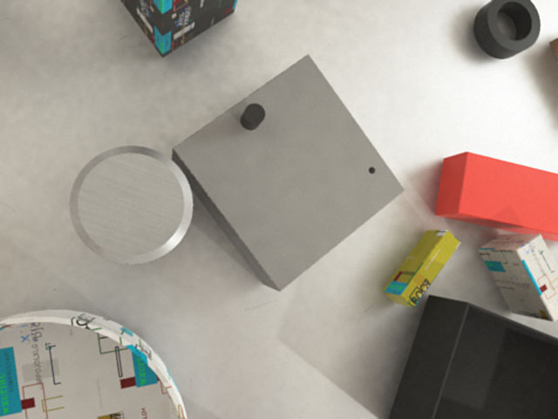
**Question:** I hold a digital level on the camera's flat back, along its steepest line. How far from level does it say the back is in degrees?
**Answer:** 13°

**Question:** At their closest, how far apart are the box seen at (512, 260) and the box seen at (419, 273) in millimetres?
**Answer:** 34mm

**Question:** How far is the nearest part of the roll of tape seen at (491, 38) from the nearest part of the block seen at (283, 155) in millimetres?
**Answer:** 153mm

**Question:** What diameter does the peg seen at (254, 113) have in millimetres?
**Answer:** 12mm

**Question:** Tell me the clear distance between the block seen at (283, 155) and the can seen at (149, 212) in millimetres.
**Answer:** 11mm

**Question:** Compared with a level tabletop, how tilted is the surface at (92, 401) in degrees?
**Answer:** 0°

